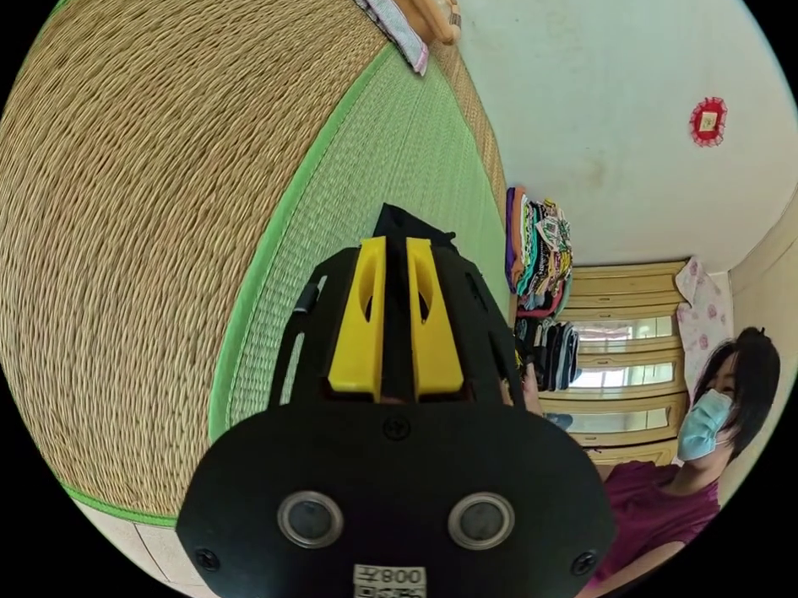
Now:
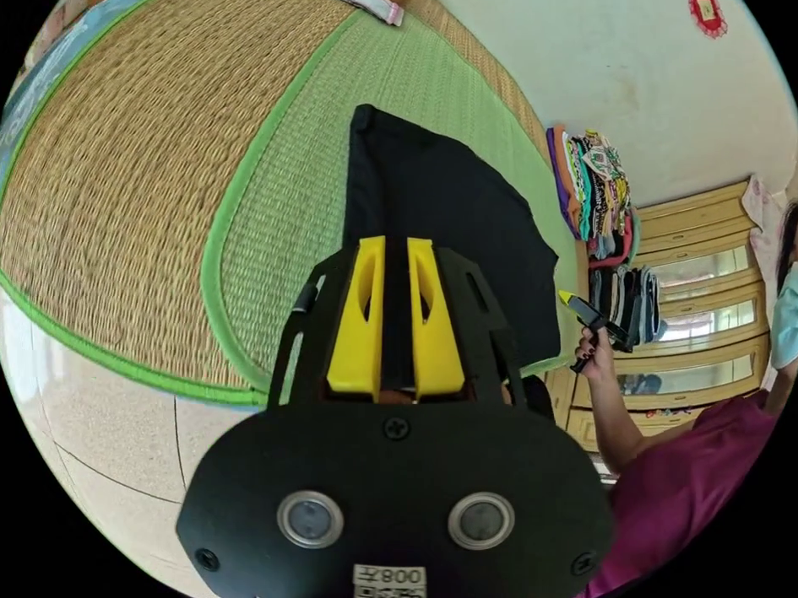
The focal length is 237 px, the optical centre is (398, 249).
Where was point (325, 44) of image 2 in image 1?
[352, 89]
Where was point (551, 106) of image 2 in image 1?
[519, 171]
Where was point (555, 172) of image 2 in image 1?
[507, 231]
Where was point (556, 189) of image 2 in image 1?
[505, 248]
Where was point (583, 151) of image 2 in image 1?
[538, 218]
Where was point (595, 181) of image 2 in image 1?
[542, 249]
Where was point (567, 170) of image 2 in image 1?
[518, 232]
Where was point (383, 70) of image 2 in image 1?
[400, 135]
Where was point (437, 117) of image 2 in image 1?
[434, 196]
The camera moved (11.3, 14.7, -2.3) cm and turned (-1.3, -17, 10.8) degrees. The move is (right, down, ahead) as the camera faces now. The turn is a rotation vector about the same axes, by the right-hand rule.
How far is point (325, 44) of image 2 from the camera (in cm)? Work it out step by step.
Same point in image 1: (352, 89)
Lens distortion: too large to triangulate
Estimated depth: about 32.7 cm
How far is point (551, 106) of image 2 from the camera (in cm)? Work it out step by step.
Same point in image 1: (519, 171)
Lens distortion: too large to triangulate
Estimated depth: about 111.8 cm
